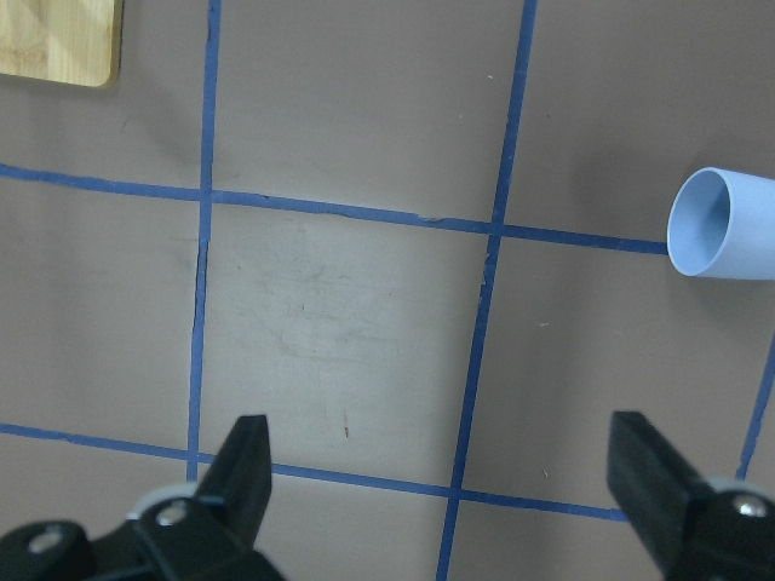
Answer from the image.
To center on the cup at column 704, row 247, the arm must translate right.
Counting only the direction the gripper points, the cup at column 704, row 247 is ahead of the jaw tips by 0.278 meters.
